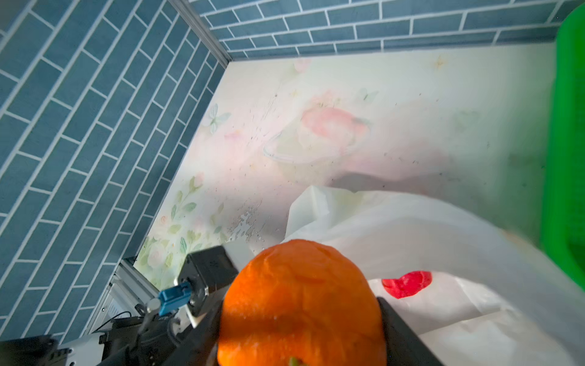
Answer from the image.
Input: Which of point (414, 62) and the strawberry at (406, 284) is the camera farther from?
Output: Point (414, 62) sits farther back.
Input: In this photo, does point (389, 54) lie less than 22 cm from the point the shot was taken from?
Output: Nope.
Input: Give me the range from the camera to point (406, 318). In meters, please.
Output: Roughly 0.32 m from the viewpoint.
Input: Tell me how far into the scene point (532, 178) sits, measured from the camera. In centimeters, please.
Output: About 32 cm.
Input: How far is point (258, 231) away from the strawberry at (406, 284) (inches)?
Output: roughly 12 in
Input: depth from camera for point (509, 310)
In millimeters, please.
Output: Looks like 270 mm.
